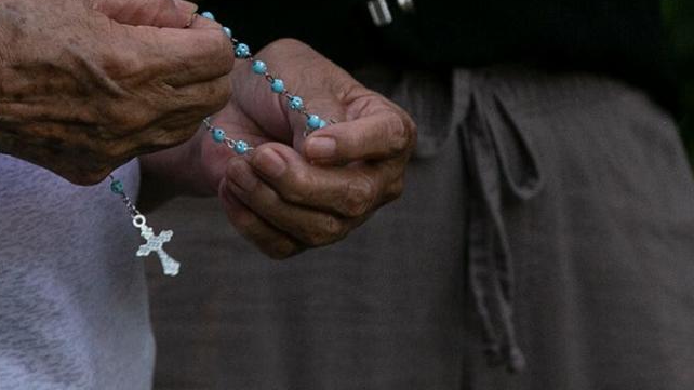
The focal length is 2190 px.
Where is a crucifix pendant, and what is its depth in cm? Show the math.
Location: (156, 245)
Opposite edges: (135, 216), (175, 274)
Span in the image = √((175 − 135)² + (274 − 216)²) = 70 px
Physical span ≈ 2.3 cm
Depth = focal length × physical span ÷ span in the image = 2190 × 2.3 ÷ 70 = 72.0 cm
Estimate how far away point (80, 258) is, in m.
0.746
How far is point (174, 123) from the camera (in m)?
0.693
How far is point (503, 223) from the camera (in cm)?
90.4
